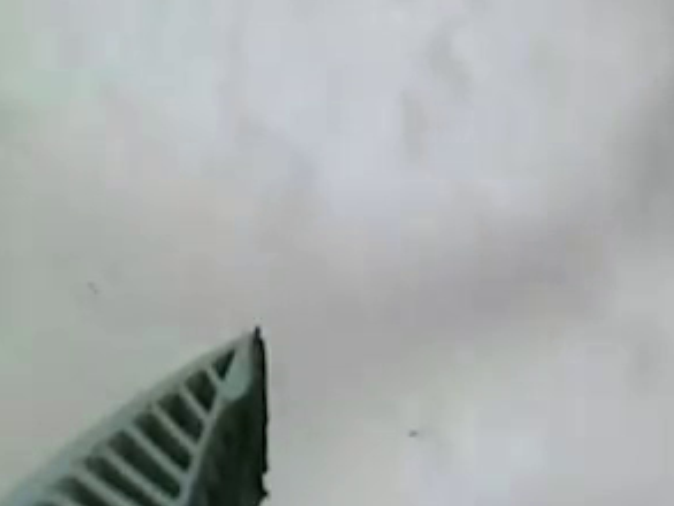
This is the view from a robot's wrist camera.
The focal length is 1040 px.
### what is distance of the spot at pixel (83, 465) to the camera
3.9 inches.

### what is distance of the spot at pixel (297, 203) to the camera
6.7 inches.

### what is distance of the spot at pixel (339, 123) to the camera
6.7 inches.

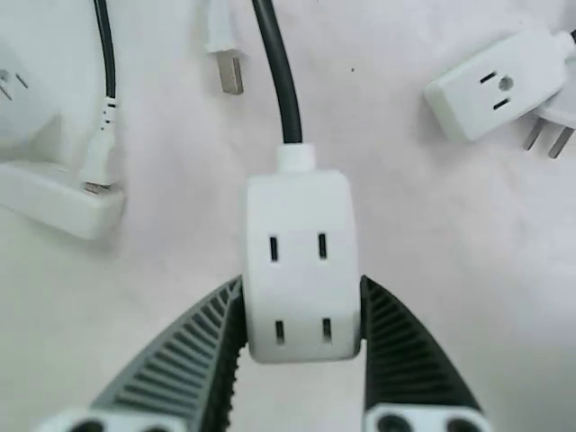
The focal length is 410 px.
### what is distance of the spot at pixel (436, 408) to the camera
3.0 inches.

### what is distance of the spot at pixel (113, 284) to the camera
8.7 inches.

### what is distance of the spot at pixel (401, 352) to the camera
3.6 inches.

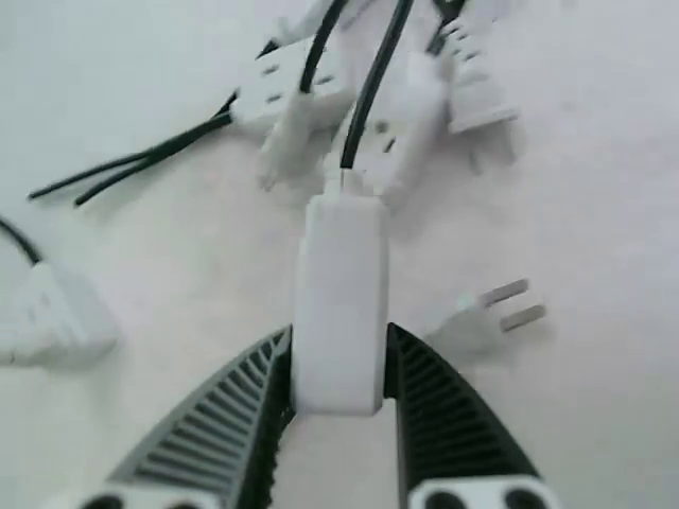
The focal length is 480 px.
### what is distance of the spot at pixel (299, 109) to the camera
6.8 inches.

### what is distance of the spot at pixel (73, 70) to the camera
10.1 inches.

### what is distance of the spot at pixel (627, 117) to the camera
6.4 inches.

